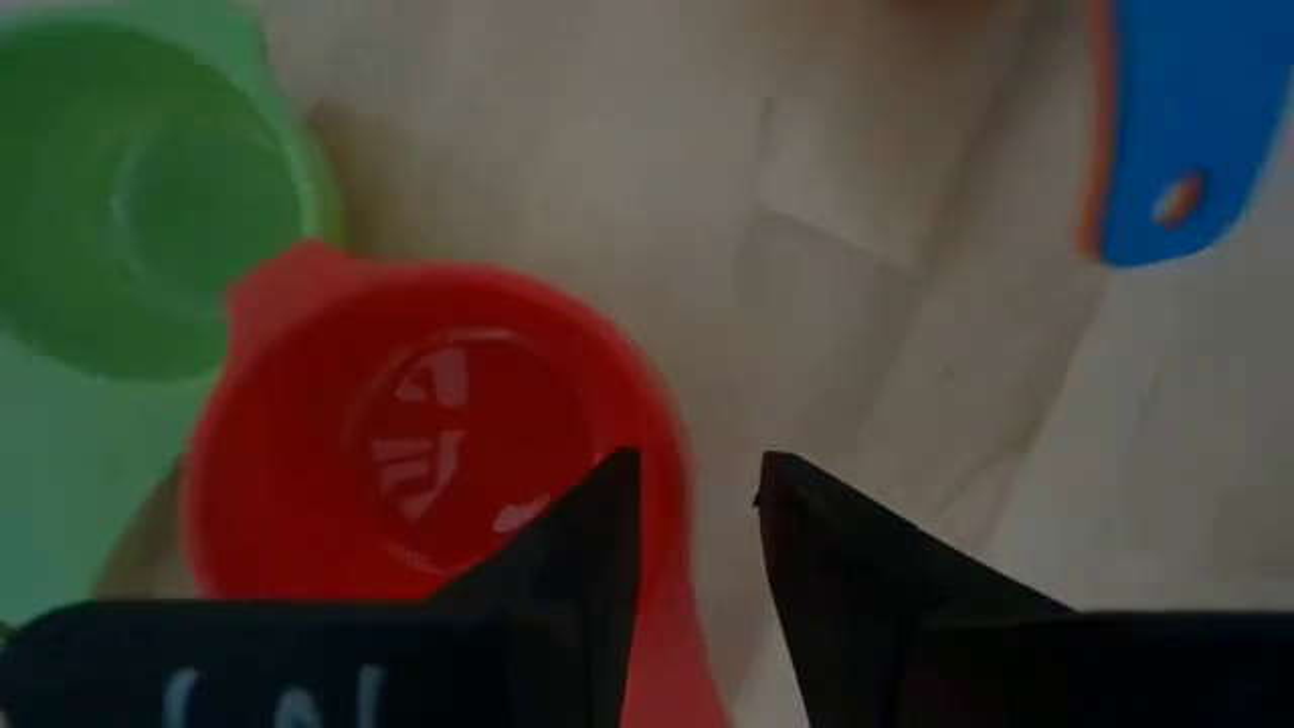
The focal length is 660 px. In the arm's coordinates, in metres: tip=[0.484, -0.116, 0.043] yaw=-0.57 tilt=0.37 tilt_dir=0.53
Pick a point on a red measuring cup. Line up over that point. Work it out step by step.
Red measuring cup: at (429, 393)
Spot straight below the gripper: (663, 449)
Offset right in the image ≈ -0.051 m
Offset up in the image ≈ 0.014 m
Image right, in the arm's axes = (cos(yaw), sin(yaw)) = (cos(-0.57), sin(-0.57)) = (0.842, -0.540)
Image up, in the arm's axes = (-sin(yaw), cos(yaw)) = (0.540, 0.842)
Move = offset right * image right + offset up * image up = -0.051 * (0.842, -0.540) + 0.014 * (0.540, 0.842) = (-0.035, 0.039) m
Goal = tip + move = (0.484, -0.116) + (-0.035, 0.039) = (0.449, -0.077) m
Distance to move = sqrt((-0.035)^2 + 0.039^2) = 0.052 m
Lined up already (within 0.02 m)? 0.052 >= 0.02, so no
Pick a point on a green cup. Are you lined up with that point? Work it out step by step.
Green cup: at (168, 185)
Spot straight below the gripper: (663, 449)
Offset right in the image ≈ -0.099 m
Offset up in the image ≈ 0.055 m
Image right, in the arm's axes = (cos(yaw), sin(yaw)) = (cos(-0.57), sin(-0.57)) = (0.842, -0.540)
Image up, in the arm's axes = (-sin(yaw), cos(yaw)) = (0.540, 0.842)
Move = offset right * image right + offset up * image up = -0.099 * (0.842, -0.540) + 0.055 * (0.540, 0.842) = (-0.054, 0.100) m
Goal = tip + move = (0.484, -0.116) + (-0.054, 0.100) = (0.430, -0.016) m
Distance to move = sqrt((-0.054)^2 + 0.100^2) = 0.114 m
Lined up (within 0.02 m)? 0.114 >= 0.02, so no
